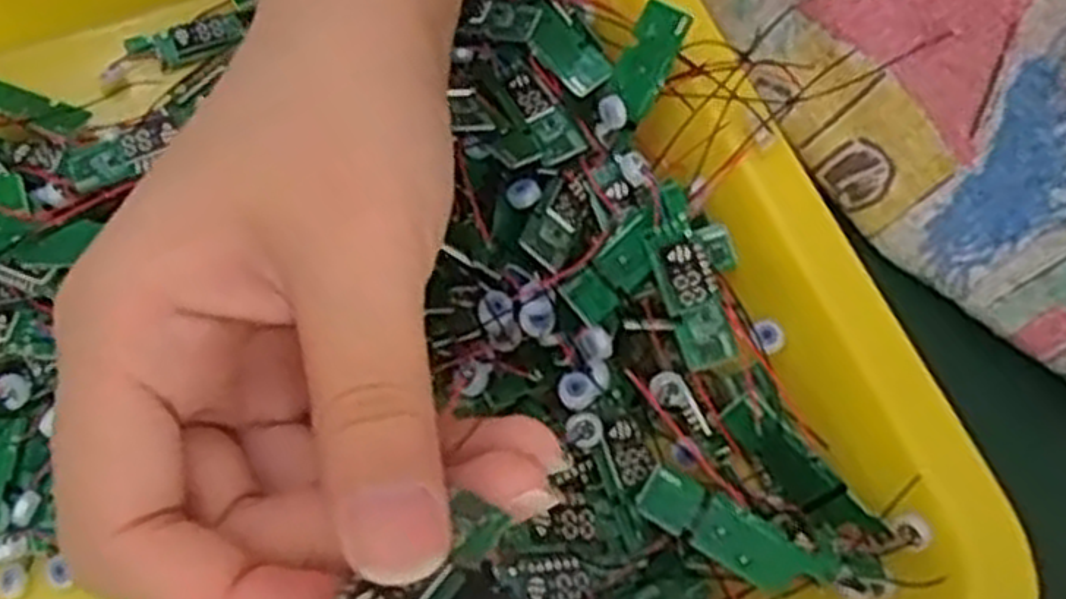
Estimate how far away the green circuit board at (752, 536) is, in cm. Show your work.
Edge pixels: (646, 479), (832, 581)
Real size ≈ 4.6 cm
Size in pixels = √((832 − 646)² + (581 − 479)²) = 212 px
Focal length ≈ 1080 px
Distance = focal length × real size ÷ size in pixels = 1080 × 4.6 ÷ 212 = 23.4 cm
